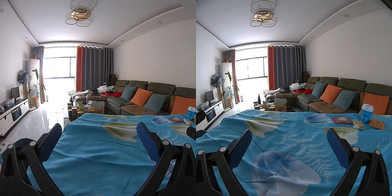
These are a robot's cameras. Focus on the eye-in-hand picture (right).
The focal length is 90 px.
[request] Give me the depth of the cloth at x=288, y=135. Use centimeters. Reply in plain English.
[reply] The estimated depth of the cloth at x=288, y=135 from the camera is 24.5 cm.
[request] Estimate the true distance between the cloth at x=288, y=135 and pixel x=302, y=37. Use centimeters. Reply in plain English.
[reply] A string stretched from the cloth at x=288, y=135 to pixel x=302, y=37 would measure 317.1 cm.
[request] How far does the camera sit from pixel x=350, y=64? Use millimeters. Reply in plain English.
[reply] Looking through the camera, pixel x=350, y=64 is about 1467 mm away.
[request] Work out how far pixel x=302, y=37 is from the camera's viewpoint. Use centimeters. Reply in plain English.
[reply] Measured from the camera, pixel x=302, y=37 is 258.9 cm away.
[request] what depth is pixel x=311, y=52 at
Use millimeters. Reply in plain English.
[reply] Looking through the camera, pixel x=311, y=52 is about 2934 mm away.
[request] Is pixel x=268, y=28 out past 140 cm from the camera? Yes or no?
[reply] Yes
